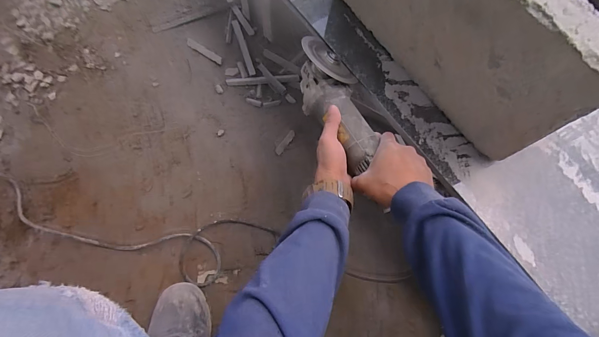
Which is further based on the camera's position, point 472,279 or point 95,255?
point 95,255

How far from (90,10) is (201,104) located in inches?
17.31

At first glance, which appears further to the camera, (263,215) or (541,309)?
(263,215)

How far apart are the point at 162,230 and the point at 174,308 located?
170 mm

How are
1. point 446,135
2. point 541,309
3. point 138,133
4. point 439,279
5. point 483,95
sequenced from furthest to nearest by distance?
point 138,133 → point 446,135 → point 483,95 → point 439,279 → point 541,309

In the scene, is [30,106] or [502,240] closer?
[502,240]

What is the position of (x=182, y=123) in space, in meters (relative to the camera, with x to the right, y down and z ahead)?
(-0.275, -0.106, 0.712)

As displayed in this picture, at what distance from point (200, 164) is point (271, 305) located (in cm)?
46.9

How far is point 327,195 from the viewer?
0.387m

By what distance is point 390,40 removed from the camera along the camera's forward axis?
0.471m

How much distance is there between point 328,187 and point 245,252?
12.68 inches

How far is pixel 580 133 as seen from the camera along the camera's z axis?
481 millimetres

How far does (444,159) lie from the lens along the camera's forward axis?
17.13 inches

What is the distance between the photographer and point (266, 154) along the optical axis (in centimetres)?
69.4

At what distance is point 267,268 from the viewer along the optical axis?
12.35 inches

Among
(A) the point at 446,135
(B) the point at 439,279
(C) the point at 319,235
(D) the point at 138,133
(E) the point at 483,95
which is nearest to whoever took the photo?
(B) the point at 439,279

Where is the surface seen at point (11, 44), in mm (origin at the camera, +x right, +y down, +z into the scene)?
(-734, -315, 769)

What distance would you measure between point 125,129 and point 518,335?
76.9cm

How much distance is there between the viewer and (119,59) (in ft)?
2.510

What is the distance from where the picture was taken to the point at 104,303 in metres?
0.223

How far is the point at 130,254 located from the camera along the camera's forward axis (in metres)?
0.614

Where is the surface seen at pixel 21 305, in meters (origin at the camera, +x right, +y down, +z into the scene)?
(-0.154, 0.076, 0.167)

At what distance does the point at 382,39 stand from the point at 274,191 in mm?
366
